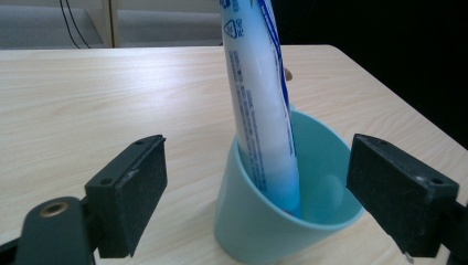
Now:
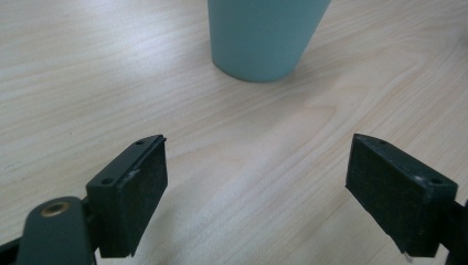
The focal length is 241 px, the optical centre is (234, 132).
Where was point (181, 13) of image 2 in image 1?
[193, 163]
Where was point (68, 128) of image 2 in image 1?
out of view
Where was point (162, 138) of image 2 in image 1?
on the gripper
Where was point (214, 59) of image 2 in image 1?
[215, 232]
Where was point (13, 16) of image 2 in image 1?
[45, 154]
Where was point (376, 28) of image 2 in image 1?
hidden
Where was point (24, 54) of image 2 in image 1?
hidden
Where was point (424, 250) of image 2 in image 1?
on the gripper
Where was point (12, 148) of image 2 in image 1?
out of view
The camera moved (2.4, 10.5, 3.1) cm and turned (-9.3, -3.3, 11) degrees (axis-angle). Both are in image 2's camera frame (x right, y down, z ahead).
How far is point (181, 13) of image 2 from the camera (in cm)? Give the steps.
In image 1: (193, 163)
Lens distortion: small
Without the rotation = (193, 163) rotated by (9.3, 3.3, -11) degrees = (210, 130)
Shift in y = 130 - 13 = 117 px
Pixels from centre = 130 - 132 = -2 px
Depth = (focal length * move down - pixels from centre * move ahead) / shift = (241 * 10.5 - (-2) * 3.1) / 117 = (2530.5 - (-6.2)) / 117 = 2536.7 / 117 = 21.7 cm
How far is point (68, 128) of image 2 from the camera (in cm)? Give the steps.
In image 1: out of view, so can't triangulate
Depth ~ 13.6 cm
